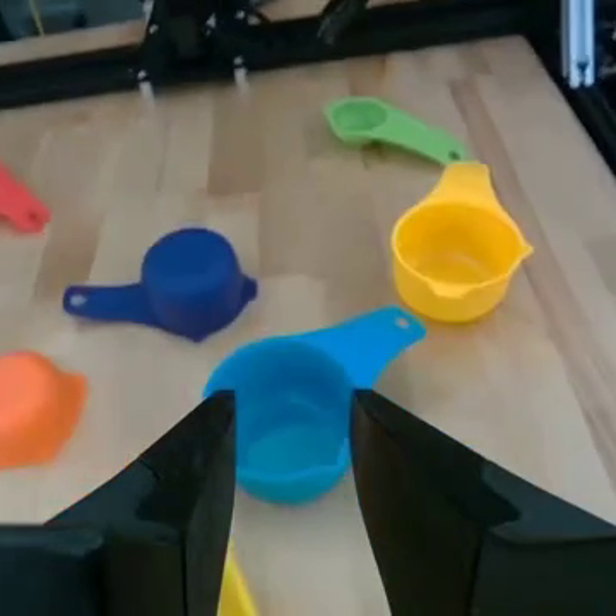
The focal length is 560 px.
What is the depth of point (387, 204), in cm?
45.4
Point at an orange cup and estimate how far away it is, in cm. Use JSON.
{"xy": [23, 399], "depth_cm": 34.3}
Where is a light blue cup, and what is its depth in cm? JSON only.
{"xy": [293, 375], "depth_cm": 32.9}
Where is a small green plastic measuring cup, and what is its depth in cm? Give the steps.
Position in the image: (365, 120)
Endpoints: (326, 114), (457, 140)
Apparent size = sqrt((457 - 326)^2 + (140 - 114)^2) = 134 px
True size: about 11.7 cm
Distance = focal length * true size / apparent size = 560 * 11.7 / 134 = 48.9 cm
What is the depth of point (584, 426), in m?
0.314
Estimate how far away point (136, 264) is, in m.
0.458
